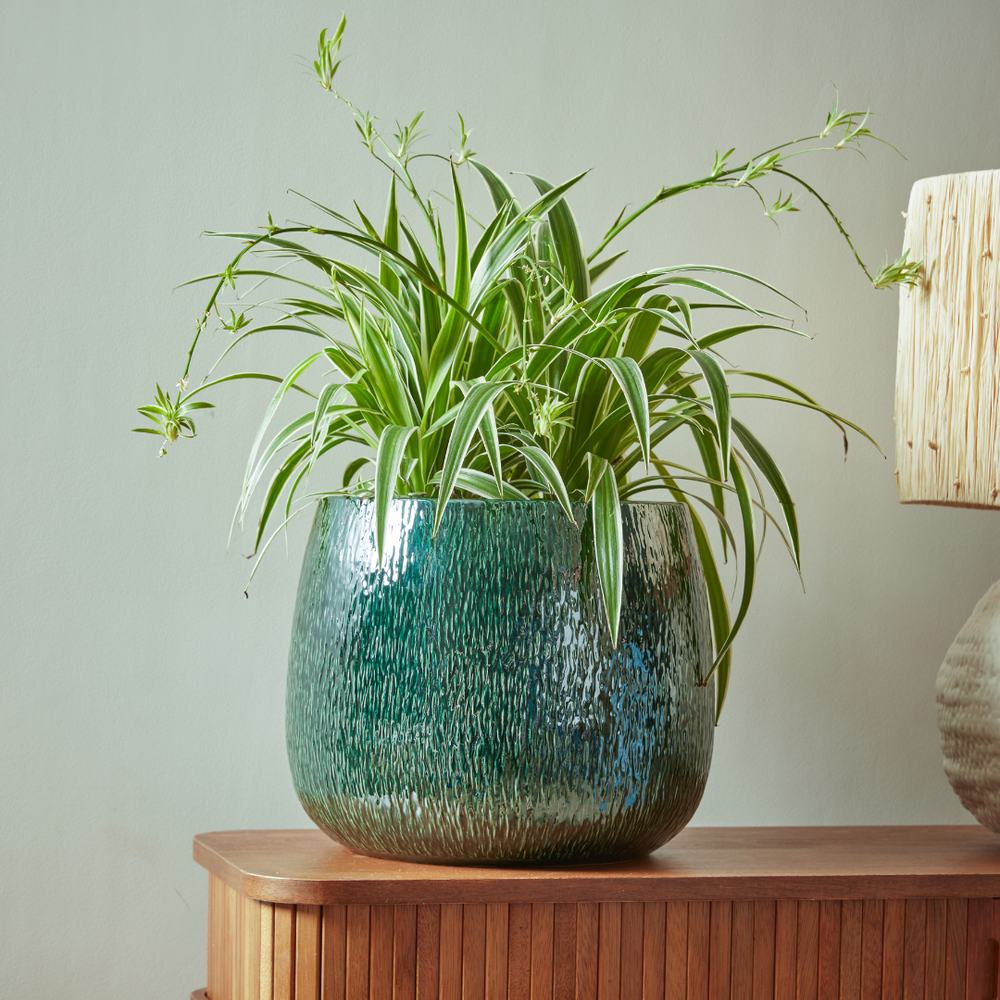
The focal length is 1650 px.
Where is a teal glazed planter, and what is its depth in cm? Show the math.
Position in the image: (499, 683)
Edge pixels: (289, 668), (712, 698)
Size in the image = √((712 - 289)² + (698 - 668)²) = 424 px
Real size ≈ 28.0 cm
Depth = focal length · real size / size in the image = 1650 · 28.0 / 424 = 109.0 cm
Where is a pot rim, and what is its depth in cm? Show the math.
Position in the image: (490, 501)
Edge pixels: (316, 501), (685, 504)
Size in the image = √((685 - 316)² + (504 - 501)²) = 369 px
Real size ≈ 24.5 cm
Depth = focal length · real size / size in the image = 1650 · 24.5 / 369 = 109.6 cm
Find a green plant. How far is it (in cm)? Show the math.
Position in the image: (515, 356)
Edge pixels: (203, 314), (863, 434)
Size in the image = √((863 - 203)² + (434 - 314)²) = 671 px
Real size ≈ 46.8 cm
Depth = focal length · real size / size in the image = 1650 · 46.8 / 671 = 115.1 cm
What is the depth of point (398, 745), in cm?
108.1
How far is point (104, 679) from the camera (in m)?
1.34
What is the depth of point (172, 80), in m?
1.37
